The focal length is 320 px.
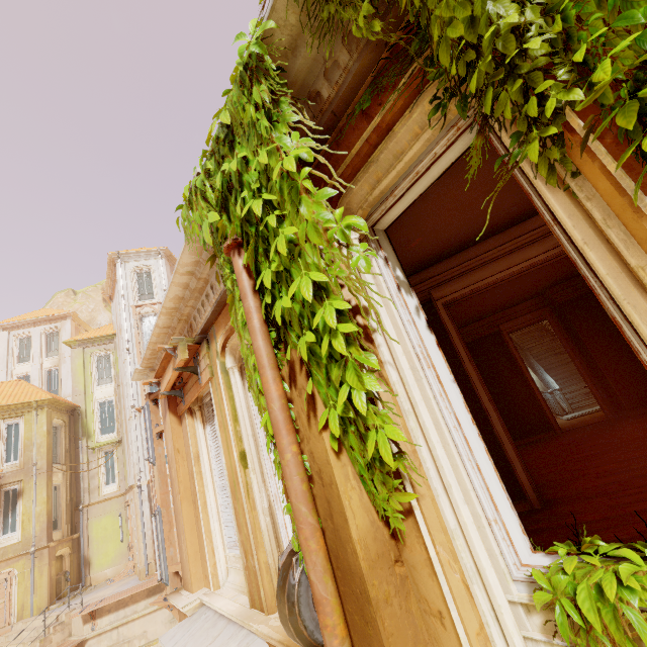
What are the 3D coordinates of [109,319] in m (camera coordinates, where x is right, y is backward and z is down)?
(-30.13, -45.59, -0.50)

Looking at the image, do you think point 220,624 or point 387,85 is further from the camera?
point 220,624

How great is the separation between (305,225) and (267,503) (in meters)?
3.64

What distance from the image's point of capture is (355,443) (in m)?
2.28

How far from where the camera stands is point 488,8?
151cm

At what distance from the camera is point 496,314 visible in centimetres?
1042

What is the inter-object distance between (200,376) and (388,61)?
496cm

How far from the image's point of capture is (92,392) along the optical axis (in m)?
24.9

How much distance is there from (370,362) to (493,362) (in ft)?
31.8

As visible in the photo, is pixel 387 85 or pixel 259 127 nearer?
pixel 387 85

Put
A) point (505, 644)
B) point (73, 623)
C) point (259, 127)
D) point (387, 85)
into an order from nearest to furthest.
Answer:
point (505, 644) < point (387, 85) < point (259, 127) < point (73, 623)

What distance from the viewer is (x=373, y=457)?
2178mm

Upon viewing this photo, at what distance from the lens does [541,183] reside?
1638 millimetres

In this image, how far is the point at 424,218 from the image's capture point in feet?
13.8

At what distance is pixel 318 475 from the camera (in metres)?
2.39

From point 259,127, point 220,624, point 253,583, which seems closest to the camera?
point 259,127

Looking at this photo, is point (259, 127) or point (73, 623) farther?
point (73, 623)

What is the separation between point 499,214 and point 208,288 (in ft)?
14.3

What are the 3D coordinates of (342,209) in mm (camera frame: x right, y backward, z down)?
(125, -2166, -761)

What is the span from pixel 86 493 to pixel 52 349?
1586 cm

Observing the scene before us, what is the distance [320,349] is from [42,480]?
2538 cm

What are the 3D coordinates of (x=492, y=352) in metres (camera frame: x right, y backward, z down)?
(5.41, -10.34, 0.92)

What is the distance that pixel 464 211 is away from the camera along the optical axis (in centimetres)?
436
